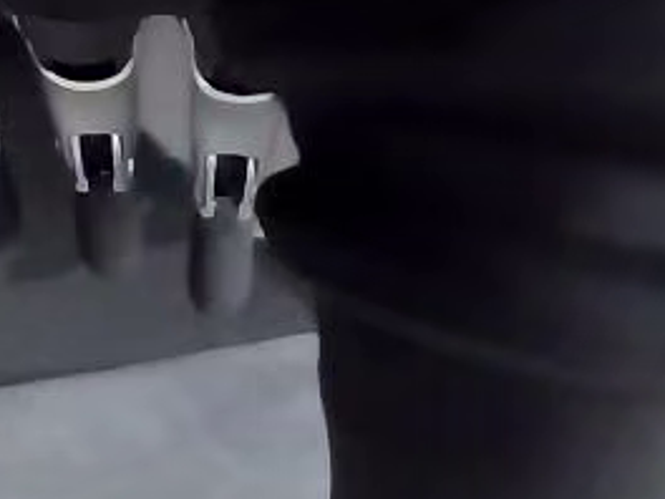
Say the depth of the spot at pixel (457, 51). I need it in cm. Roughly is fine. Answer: Close to 5 cm.
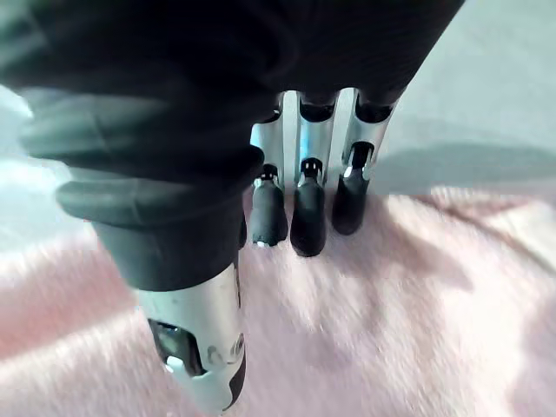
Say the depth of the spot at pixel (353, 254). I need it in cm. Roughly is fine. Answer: Close to 15 cm.
